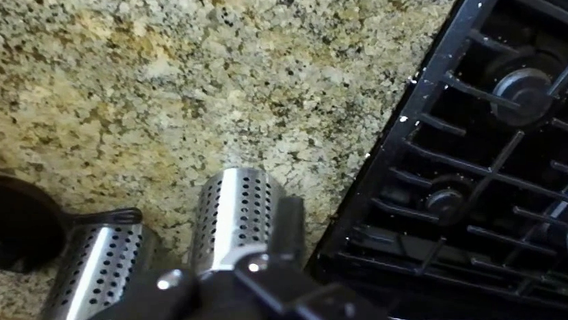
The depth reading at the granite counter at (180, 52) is 59.1 centimeters.
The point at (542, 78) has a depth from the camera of 60.9 centimeters.
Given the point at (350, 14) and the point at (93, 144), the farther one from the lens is the point at (93, 144).
